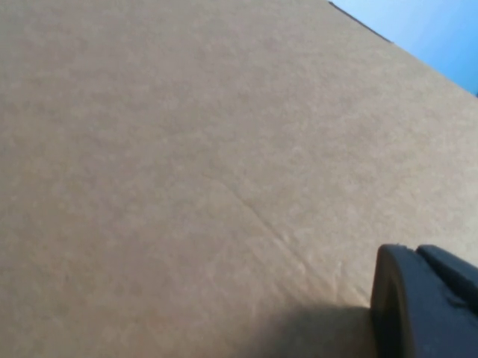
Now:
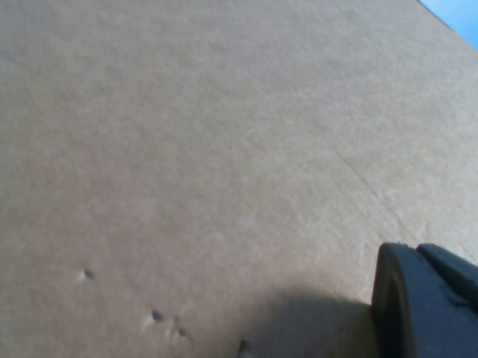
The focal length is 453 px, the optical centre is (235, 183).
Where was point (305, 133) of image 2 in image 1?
[198, 177]
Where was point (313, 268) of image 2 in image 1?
[184, 344]
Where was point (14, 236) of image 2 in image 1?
out of view
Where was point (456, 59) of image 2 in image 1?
[393, 72]
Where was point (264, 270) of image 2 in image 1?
[115, 357]
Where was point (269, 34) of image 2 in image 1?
[169, 75]
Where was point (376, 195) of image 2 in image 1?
[280, 238]
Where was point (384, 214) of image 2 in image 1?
[288, 260]
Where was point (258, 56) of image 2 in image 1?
[152, 100]
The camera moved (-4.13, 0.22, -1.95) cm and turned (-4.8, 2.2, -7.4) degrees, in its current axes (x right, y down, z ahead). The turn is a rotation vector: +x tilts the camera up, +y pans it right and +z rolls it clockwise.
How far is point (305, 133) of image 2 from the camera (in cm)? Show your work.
Match in image 1: (198, 177)
Lens distortion: small
With the camera's turn undone = (198, 177) rotated by (4.8, -2.2, 7.4) degrees = (184, 133)
Parallax in x = 184 - 305 = -121 px
Pixels from centre = 184 - 235 = -51 px
Depth = (focal length * move right - pixels from centre * move ahead) / parallax = (453 * (-4.13) - (-51) * (-1.95)) / (-121) = (-1870.89 - 99.45) / (-121) = -1970.34 / (-121) = 16.3 cm
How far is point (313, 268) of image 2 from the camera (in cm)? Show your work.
Match in image 1: (184, 344)
Lens distortion: small
With the camera's turn undone = (184, 344) rotated by (4.8, -2.2, 7.4) degrees = (150, 295)
Parallax in x = 150 - 313 = -163 px
Pixels from centre = 150 - 235 = -85 px
Depth = (focal length * move right - pixels from centre * move ahead) / parallax = (453 * (-4.13) - (-85) * (-1.95)) / (-163) = (-1870.89 - 165.75) / (-163) = -2036.64 / (-163) = 12.5 cm
